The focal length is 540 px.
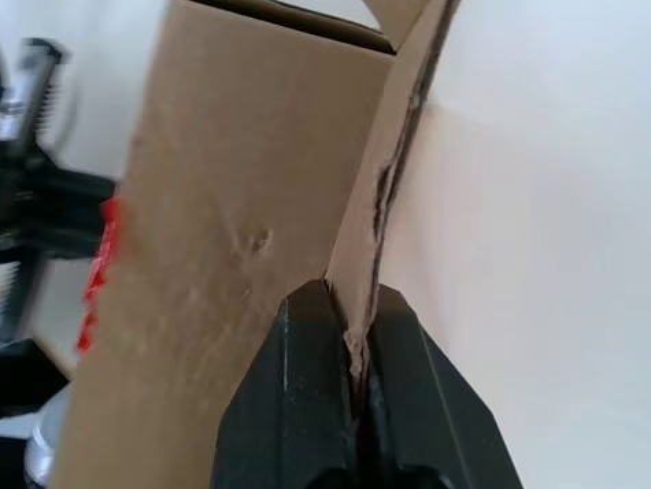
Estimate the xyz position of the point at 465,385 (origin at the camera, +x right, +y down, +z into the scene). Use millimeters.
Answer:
(17, 17, 67)

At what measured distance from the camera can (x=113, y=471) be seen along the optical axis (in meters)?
0.12

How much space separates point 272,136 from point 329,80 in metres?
0.02

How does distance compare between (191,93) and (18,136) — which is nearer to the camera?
(191,93)

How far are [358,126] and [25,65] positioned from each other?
0.489ft

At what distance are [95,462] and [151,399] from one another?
2.1cm

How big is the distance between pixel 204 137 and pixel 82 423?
69 millimetres

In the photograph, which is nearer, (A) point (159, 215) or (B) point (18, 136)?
(A) point (159, 215)

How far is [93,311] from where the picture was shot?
0.12 m

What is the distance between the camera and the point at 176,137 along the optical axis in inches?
4.40

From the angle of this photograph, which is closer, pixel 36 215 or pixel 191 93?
pixel 191 93

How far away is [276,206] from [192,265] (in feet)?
0.07

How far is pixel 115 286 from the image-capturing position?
0.378 feet

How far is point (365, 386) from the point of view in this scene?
0.07 m

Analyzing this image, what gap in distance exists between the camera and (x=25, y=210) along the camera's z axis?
0.614ft

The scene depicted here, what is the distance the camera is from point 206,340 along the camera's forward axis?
0.364 ft

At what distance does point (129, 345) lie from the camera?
115 mm

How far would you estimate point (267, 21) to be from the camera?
109 millimetres

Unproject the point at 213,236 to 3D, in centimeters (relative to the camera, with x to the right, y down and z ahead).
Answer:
(-2.3, -0.2, 11.1)

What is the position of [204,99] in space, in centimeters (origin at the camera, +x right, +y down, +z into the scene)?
(-2.5, -3.0, 11.0)

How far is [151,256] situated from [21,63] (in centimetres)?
12.6
